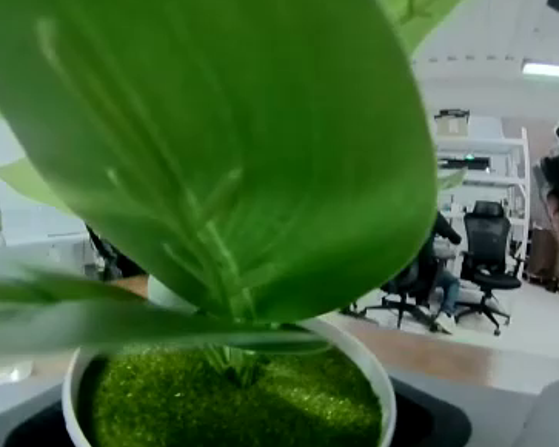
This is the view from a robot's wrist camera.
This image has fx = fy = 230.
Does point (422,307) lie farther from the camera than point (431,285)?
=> Yes
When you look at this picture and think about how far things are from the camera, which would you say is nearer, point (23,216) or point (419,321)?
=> point (23,216)
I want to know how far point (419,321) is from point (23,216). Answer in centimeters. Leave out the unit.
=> 333
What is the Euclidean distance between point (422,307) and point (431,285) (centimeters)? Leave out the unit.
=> 42
